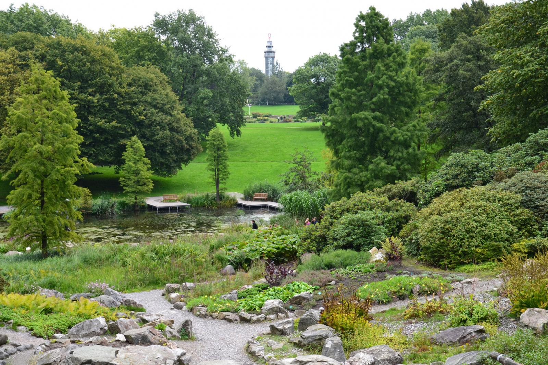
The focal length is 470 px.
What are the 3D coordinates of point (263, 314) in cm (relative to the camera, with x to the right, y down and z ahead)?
(-21, 258, 911)

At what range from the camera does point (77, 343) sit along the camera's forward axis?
691cm

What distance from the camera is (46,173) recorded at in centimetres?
1581

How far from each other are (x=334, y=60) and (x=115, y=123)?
41575 mm

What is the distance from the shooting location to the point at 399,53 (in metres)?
22.2

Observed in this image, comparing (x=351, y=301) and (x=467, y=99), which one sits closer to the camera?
(x=351, y=301)

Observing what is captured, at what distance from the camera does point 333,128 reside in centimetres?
2242

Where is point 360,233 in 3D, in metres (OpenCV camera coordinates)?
(2.46, 1.46, 13.38)

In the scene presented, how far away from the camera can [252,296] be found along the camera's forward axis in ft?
34.1

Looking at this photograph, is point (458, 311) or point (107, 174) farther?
point (107, 174)

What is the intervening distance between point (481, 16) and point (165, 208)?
23003mm

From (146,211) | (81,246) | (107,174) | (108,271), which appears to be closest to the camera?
(108,271)

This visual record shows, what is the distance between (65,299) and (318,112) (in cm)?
5928

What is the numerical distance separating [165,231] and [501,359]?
2062cm

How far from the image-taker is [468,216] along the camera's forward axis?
11.4m

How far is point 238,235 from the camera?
18375mm

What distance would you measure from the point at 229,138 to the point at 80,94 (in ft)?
88.6

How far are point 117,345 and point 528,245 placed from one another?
890 centimetres

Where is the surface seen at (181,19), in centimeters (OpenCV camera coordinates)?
(-950, -1684, 4816)

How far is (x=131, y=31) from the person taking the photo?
5009 centimetres

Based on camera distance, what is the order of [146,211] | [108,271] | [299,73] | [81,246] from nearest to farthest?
[108,271], [81,246], [146,211], [299,73]

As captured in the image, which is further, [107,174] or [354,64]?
[107,174]

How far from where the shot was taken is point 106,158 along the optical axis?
115 feet
